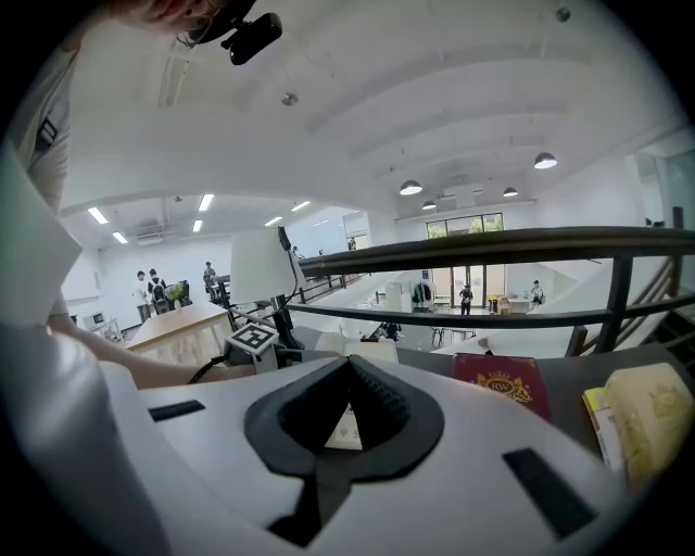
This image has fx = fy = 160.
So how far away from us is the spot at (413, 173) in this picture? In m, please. That's 4.715 meters.
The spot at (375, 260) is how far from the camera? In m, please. Somewhere near 0.486 meters.
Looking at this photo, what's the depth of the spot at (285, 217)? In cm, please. Somewhere near 662.8 centimeters.
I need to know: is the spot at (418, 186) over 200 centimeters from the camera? yes
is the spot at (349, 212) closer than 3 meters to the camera no
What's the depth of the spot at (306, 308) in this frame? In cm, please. 75.5 centimeters or so.
